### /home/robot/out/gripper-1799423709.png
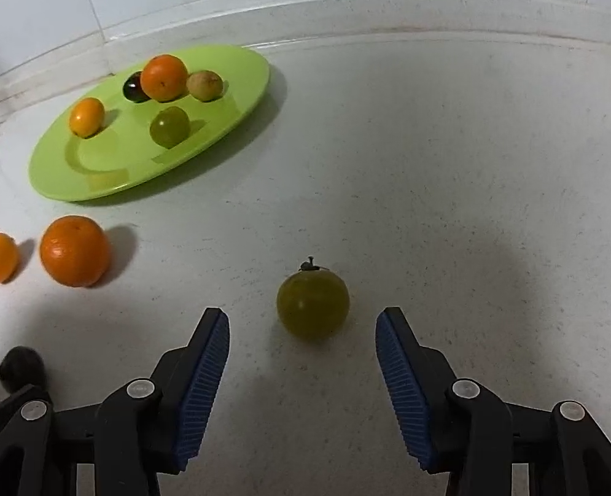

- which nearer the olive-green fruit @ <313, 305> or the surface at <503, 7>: the olive-green fruit @ <313, 305>
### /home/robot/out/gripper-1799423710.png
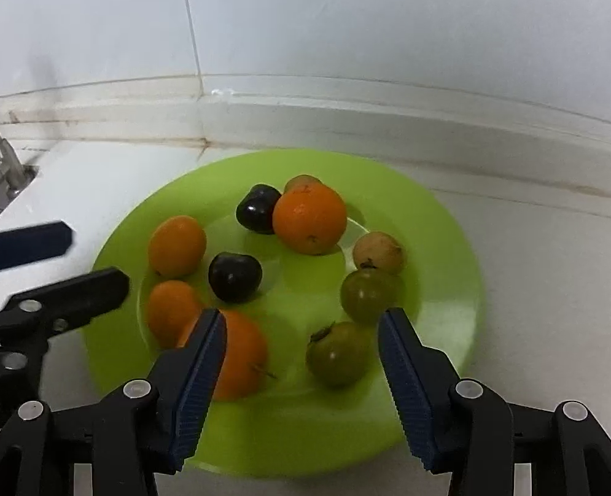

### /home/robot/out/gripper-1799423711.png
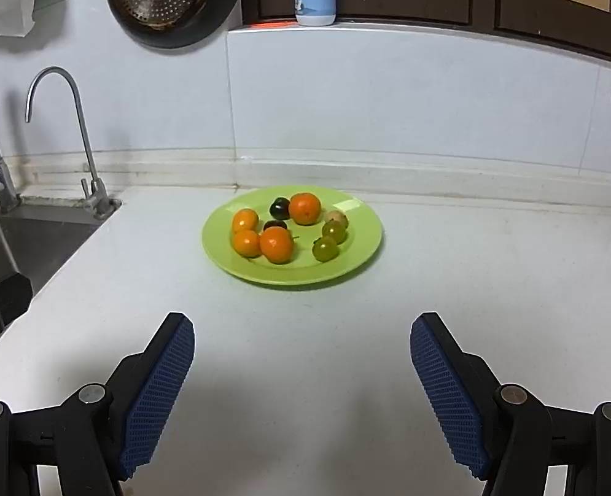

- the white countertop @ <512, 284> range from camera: 0.387 metres
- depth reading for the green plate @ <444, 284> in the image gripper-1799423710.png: 0.188 metres
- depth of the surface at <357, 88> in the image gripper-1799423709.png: 0.271 metres
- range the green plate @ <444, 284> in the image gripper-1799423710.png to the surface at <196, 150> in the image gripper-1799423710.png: 0.243 metres
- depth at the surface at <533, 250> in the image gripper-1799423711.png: 0.435 metres
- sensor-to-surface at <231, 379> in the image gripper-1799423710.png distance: 0.153 metres
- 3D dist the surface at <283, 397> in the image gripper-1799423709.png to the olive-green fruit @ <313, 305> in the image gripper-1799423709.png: 0.039 metres
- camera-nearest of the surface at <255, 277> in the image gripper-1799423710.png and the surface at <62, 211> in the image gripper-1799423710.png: the surface at <255, 277> in the image gripper-1799423710.png
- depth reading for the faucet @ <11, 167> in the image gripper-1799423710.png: 0.309 metres
